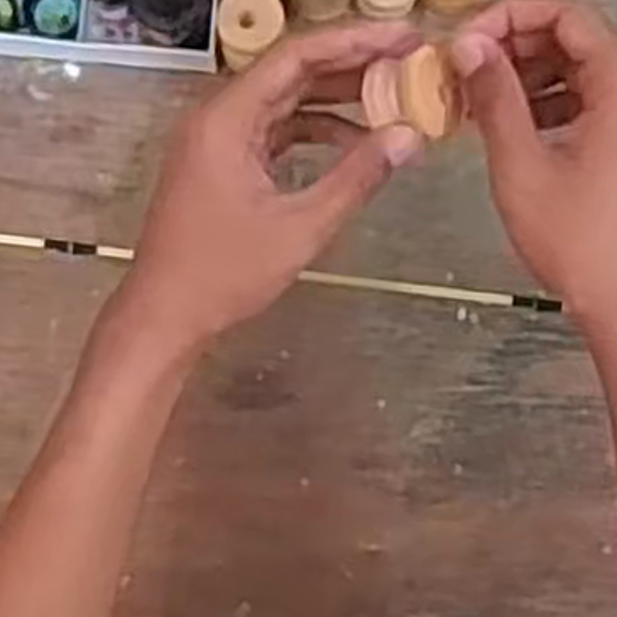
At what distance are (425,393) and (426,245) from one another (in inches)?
2.94

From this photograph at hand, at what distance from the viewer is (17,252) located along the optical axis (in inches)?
24.74

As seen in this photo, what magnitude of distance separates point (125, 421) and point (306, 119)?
146mm

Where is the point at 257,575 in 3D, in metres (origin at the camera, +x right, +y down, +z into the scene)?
(-0.025, 0.132, 0.619)

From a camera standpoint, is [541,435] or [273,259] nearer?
[273,259]

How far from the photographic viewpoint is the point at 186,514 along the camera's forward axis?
2.029ft

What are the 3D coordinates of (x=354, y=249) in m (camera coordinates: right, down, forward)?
(0.023, -0.030, 0.633)

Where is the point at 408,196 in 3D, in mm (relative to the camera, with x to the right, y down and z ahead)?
(50, -56, 632)

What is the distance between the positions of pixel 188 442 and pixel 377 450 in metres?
0.094

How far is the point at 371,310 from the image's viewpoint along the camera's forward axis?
0.629 meters

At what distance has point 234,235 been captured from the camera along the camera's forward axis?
17.86 inches

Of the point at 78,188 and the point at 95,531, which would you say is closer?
the point at 95,531

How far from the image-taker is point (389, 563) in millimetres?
621

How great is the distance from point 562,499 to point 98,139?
0.968 feet

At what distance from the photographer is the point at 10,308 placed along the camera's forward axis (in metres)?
0.631

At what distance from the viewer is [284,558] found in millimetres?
620

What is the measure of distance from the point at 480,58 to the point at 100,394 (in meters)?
0.186

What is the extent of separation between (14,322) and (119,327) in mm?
197

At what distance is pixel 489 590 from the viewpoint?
24.37 inches

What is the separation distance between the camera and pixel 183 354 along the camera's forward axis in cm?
45.3

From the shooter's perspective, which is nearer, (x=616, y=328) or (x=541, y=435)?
(x=616, y=328)
